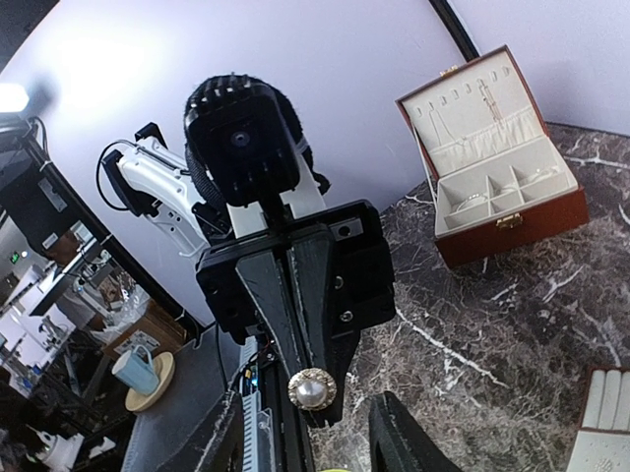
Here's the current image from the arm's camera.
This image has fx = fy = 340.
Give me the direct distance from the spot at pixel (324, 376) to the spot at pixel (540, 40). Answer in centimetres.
72.3 centimetres.

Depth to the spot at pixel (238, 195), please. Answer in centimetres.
14.7 centimetres.

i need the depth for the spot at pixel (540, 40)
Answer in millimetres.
471 millimetres.

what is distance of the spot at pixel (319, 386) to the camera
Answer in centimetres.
10.5 centimetres.

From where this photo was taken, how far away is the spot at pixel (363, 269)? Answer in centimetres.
18.0 centimetres.

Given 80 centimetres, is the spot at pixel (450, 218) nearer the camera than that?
Yes.

